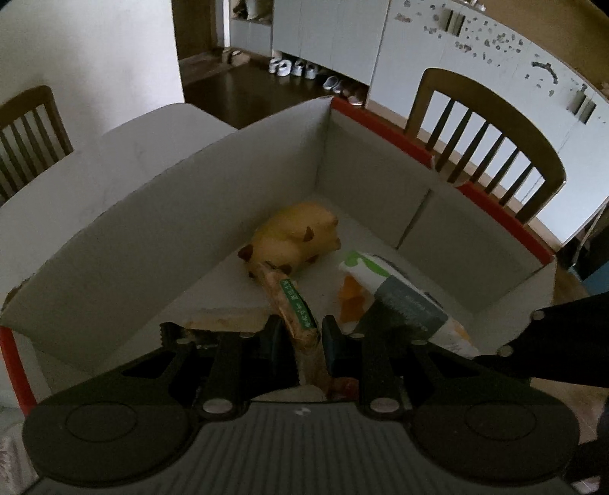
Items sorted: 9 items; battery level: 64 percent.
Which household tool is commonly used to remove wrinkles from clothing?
An iron

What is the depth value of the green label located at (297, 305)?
About 6.1 inches

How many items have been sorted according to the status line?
According to the status line, 9 items have been sorted.

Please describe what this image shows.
A dark gripper reaches into a white container with red edging that holds a yellowish plush-like item and several packaged items, with chairs and cabinets in the background.

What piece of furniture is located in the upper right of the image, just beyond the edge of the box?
A wooden chair

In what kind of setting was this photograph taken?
An indoor room, apparently a home

